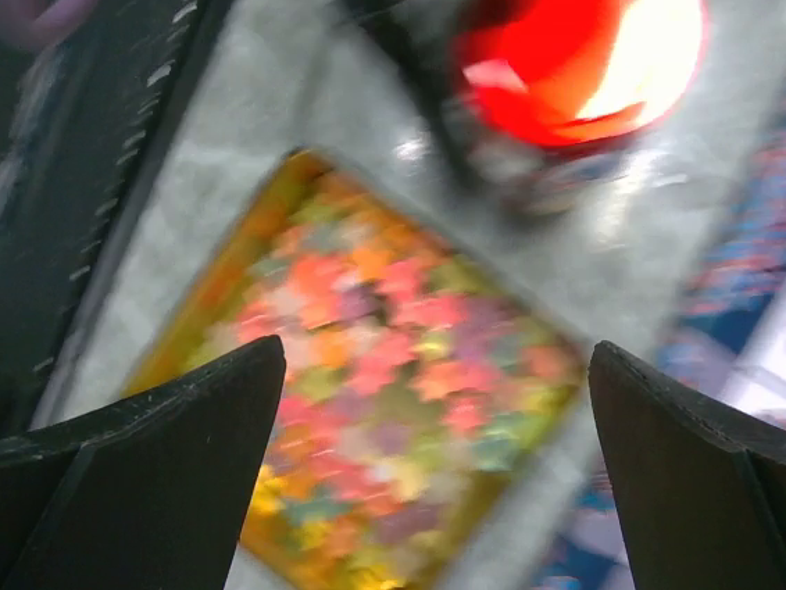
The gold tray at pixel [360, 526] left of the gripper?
yes
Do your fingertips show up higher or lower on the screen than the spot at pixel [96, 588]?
higher
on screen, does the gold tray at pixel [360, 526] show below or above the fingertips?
below
